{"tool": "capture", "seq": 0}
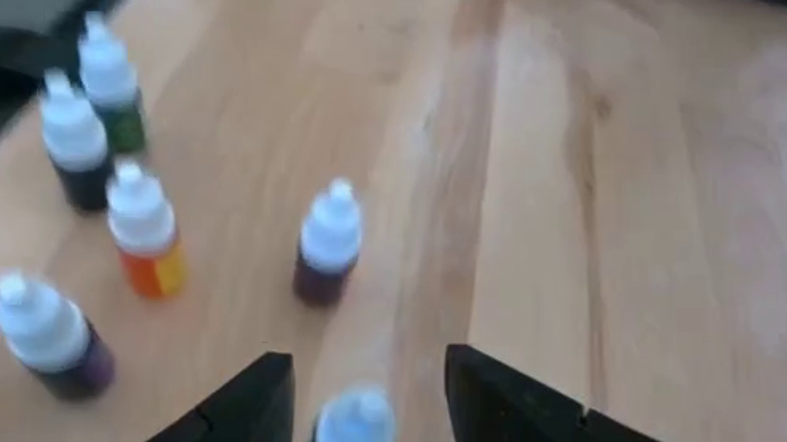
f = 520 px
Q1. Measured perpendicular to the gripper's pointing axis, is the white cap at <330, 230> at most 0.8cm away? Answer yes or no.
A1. no

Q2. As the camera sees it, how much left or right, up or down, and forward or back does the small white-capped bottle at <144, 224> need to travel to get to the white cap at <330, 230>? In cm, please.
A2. right by 5.0cm, down by 0.1cm, forward by 0.3cm

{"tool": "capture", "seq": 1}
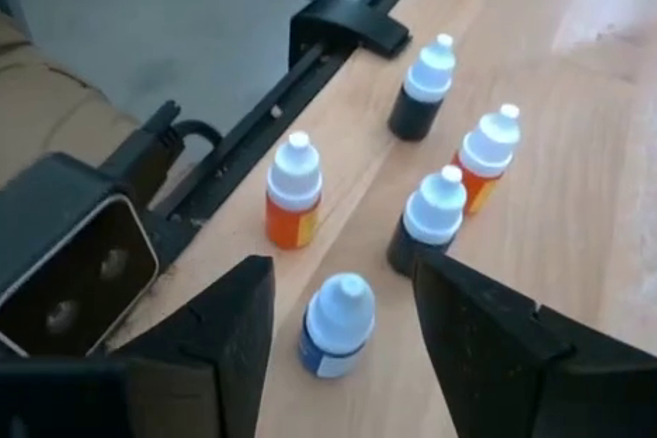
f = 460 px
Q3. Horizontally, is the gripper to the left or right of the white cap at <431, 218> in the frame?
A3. left

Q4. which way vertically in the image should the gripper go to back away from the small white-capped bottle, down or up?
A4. up

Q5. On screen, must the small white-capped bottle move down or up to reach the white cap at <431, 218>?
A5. up

